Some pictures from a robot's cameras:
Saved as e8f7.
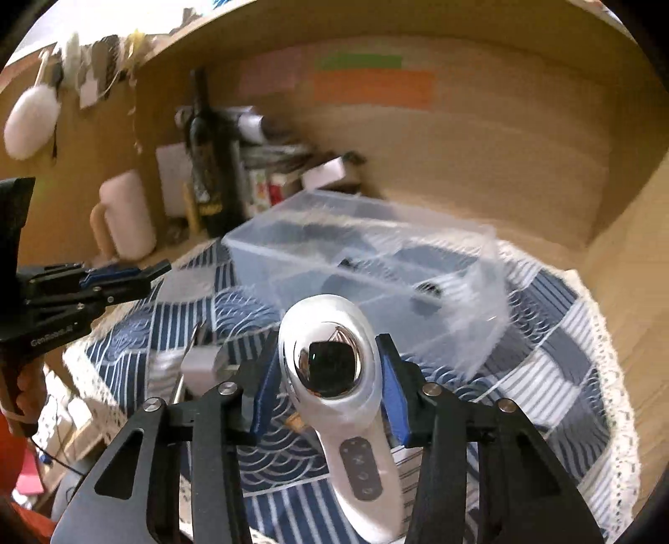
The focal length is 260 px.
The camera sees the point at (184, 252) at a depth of 37.1 cm.
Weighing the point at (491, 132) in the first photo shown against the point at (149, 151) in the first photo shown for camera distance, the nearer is the point at (491, 132) in the first photo shown.
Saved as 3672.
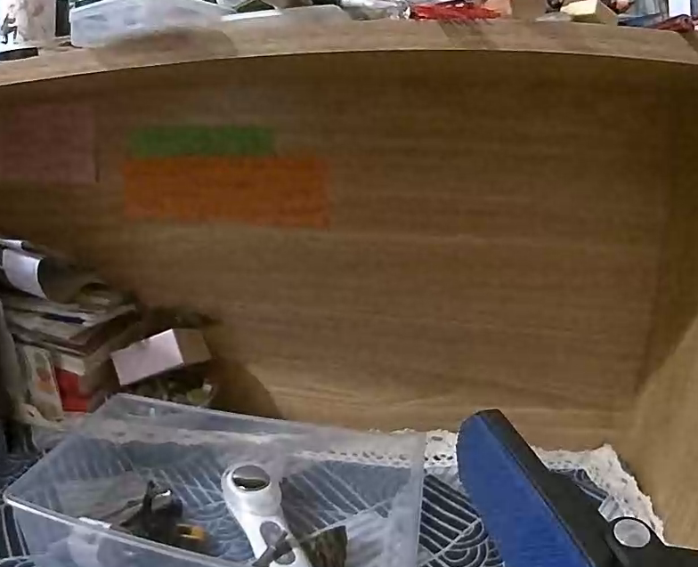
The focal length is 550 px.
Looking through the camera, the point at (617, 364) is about 47.5 cm away.
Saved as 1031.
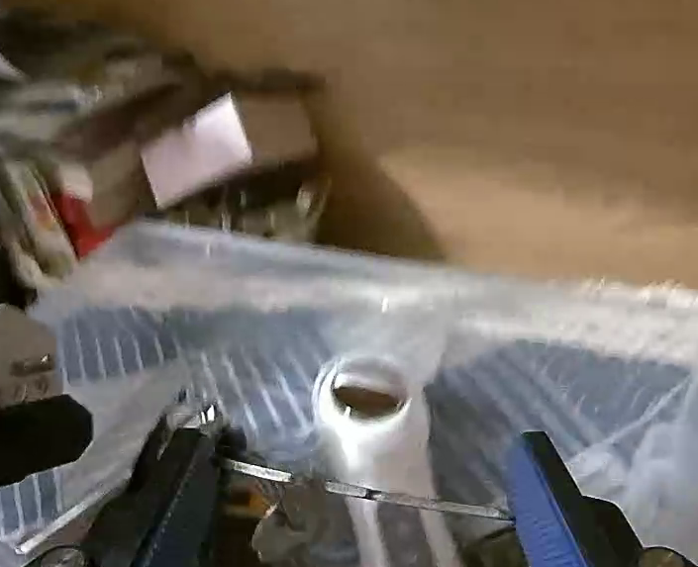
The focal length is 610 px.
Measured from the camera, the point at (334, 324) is 29.7 cm away.
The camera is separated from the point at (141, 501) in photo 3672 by 37.8 cm.
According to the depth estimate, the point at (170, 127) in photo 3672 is 47.8 cm from the camera.
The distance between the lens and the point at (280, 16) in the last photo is 31.6 cm.
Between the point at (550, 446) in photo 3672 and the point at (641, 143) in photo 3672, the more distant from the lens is the point at (550, 446) in photo 3672.
